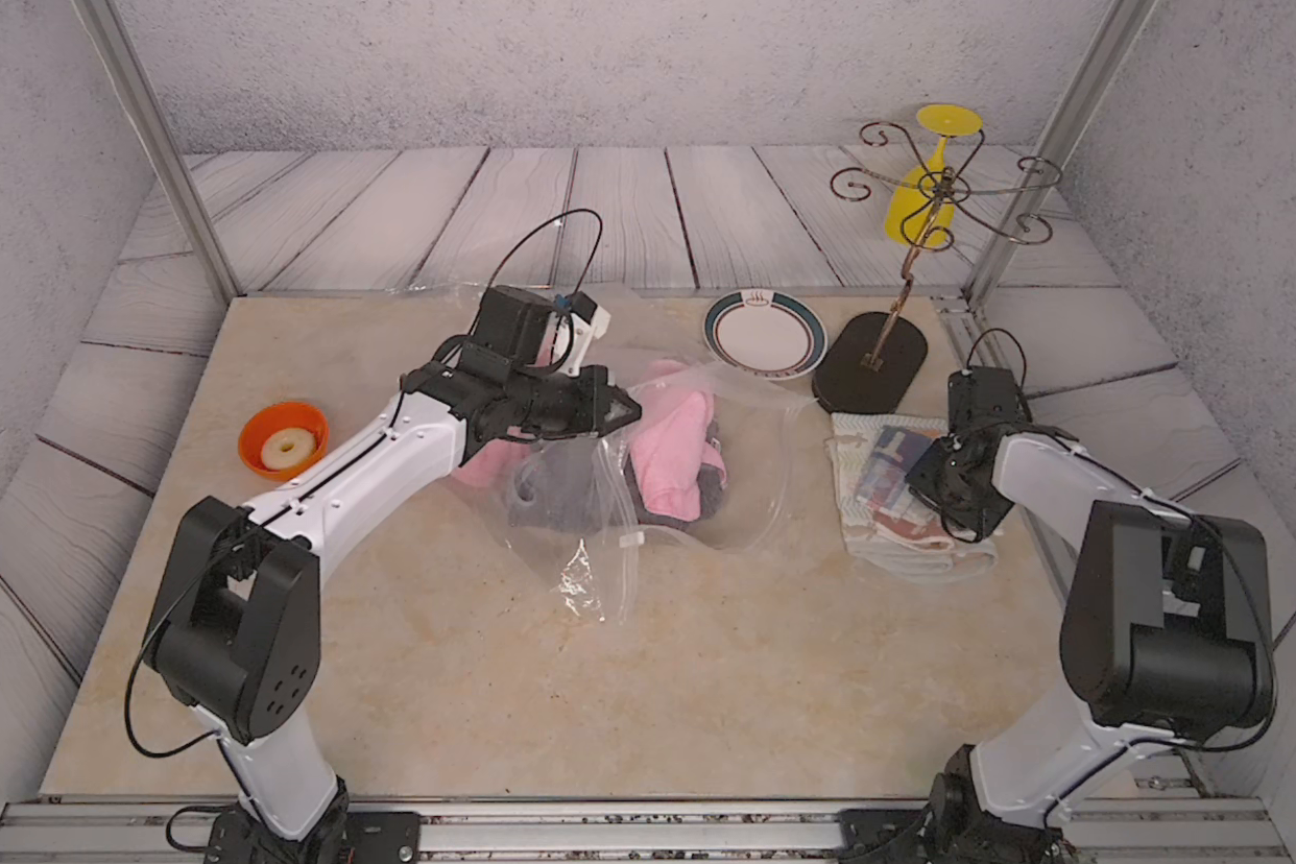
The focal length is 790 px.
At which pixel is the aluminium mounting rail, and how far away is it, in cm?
(1230, 855), 75.6 cm
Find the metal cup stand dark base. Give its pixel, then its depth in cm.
(885, 353), 111.1 cm
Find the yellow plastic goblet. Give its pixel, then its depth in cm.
(922, 208), 89.2 cm
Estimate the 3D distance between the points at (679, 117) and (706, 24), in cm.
13.1
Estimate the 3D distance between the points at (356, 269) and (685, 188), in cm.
52.5
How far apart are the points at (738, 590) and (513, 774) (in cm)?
32.0
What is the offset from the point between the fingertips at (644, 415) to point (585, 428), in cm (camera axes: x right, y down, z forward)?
-6.4, 0.5, -8.6
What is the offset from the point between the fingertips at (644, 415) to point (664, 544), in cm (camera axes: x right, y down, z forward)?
2.4, 14.1, 2.4
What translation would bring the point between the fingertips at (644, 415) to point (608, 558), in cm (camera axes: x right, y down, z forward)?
-3.8, 14.7, -1.4
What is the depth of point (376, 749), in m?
0.82
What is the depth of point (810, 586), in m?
0.92
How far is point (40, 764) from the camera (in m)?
0.80
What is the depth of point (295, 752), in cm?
58.0
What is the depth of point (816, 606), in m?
0.92
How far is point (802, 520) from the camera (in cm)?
97.7
